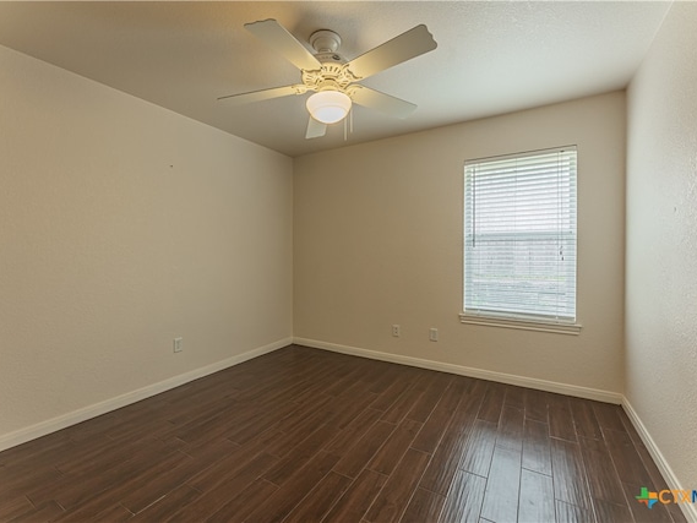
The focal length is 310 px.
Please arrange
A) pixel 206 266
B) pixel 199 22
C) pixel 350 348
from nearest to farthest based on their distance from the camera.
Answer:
pixel 199 22 < pixel 206 266 < pixel 350 348

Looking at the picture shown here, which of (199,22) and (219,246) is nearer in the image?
(199,22)

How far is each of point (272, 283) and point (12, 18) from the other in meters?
2.99

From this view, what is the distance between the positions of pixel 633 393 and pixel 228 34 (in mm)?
3666

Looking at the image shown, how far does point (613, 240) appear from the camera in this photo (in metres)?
2.57

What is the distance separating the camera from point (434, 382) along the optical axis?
3.03m

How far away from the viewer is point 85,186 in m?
2.37

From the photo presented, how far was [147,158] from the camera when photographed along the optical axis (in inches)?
108

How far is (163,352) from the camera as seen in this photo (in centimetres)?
288

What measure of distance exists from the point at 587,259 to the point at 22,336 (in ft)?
14.0

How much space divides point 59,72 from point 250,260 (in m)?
2.22

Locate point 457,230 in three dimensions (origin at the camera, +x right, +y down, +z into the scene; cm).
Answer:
(112, -31, 322)

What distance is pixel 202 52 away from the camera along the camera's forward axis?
6.67 ft

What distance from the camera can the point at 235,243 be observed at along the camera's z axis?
11.8 feet

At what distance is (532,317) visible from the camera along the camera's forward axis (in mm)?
2896

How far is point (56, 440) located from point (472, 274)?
3.55 metres

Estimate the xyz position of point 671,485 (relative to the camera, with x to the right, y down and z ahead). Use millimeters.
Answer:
(1662, 1153, 1609)

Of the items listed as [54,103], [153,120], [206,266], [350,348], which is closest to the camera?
[54,103]

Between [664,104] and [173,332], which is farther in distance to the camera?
[173,332]

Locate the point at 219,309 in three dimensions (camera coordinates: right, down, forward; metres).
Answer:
(-1.40, 0.52, 3.41)

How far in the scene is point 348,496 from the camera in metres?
1.60

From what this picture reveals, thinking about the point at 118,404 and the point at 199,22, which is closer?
the point at 199,22

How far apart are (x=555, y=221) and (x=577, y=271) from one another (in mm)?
474
